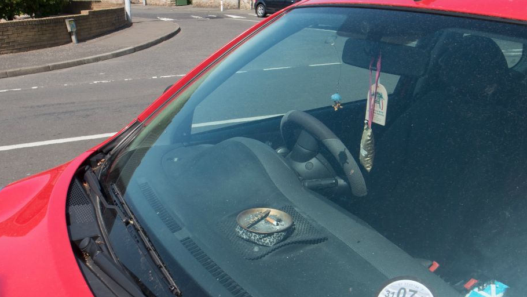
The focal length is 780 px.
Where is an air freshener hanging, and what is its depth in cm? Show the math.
Pixel: (369, 122)
Edge pixels: (366, 170), (379, 51)
Size in the image = √((379 - 366)² + (170 - 51)²) = 120 px
Physical size ≈ 21.1 cm
Depth = focal length × physical size / size in the image = 780 × 21.1 / 120 = 137.2 cm
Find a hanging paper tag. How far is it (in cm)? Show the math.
Pixel: (377, 104)
Edge pixels: (377, 123), (378, 83)
Size in the image = √((378 - 377)² + (123 - 83)²) = 40 px
Physical size ≈ 7.1 cm
Depth = focal length × physical size / size in the image = 780 × 7.1 / 40 = 138.4 cm
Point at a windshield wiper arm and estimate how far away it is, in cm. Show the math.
Pixel: (131, 222)
Edge pixels: (87, 169), (180, 296)
Size in the image = √((180 - 87)² + (296 - 169)²) = 157 px
Physical size ≈ 25.8 cm
Depth = focal length × physical size / size in the image = 780 × 25.8 / 157 = 128.2 cm
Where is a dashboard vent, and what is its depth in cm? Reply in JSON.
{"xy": [227, 281], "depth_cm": 115.2}
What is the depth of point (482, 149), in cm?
119.5
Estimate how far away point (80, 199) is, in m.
1.377
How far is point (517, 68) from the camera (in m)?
1.225
